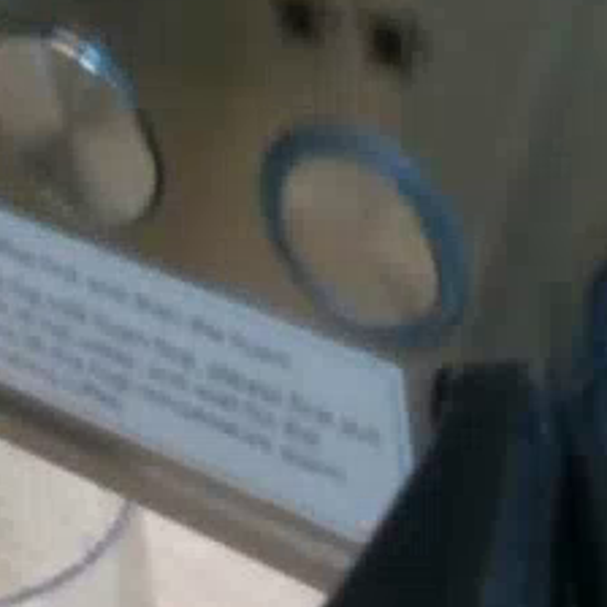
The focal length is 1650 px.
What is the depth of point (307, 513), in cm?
15.5
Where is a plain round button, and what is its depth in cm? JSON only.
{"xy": [55, 93], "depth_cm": 14.2}
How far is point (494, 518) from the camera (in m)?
0.091
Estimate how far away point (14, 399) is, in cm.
17.2
